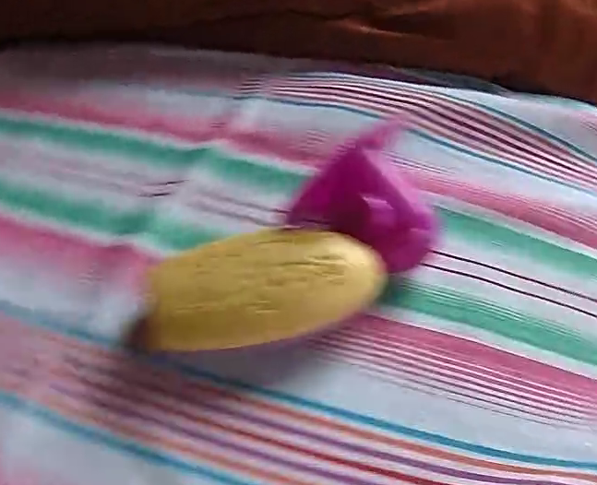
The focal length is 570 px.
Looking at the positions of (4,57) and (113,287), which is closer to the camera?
(113,287)

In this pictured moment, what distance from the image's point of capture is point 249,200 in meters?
0.227

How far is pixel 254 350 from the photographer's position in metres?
0.178

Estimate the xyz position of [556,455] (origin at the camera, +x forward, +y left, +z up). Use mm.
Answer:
(152, -79, -63)

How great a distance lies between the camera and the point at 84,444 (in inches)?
5.97

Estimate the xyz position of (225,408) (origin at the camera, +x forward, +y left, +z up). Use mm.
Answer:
(163, 22, -48)

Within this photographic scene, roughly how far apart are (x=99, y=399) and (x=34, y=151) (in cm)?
14.8

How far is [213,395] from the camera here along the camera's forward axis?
0.166 m

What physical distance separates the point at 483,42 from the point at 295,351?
0.728 ft

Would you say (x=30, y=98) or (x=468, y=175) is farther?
(x=30, y=98)

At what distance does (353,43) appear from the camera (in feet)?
0.999

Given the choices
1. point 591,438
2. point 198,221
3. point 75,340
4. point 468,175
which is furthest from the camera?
point 468,175

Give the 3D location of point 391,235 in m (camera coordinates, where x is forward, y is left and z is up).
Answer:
(0.186, -0.030, 0.003)

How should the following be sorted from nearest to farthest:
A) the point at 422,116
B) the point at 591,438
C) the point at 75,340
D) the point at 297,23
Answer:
the point at 591,438 < the point at 75,340 < the point at 422,116 < the point at 297,23

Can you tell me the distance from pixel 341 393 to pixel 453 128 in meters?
0.157

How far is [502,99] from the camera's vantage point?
0.283 meters

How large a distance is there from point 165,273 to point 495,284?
0.386 ft

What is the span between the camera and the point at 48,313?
0.608 feet

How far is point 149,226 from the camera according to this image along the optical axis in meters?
0.216

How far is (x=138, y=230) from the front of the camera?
21.4 centimetres

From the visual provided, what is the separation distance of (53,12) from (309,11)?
0.157 m

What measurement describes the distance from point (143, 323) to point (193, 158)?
89 mm

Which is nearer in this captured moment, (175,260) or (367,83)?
(175,260)
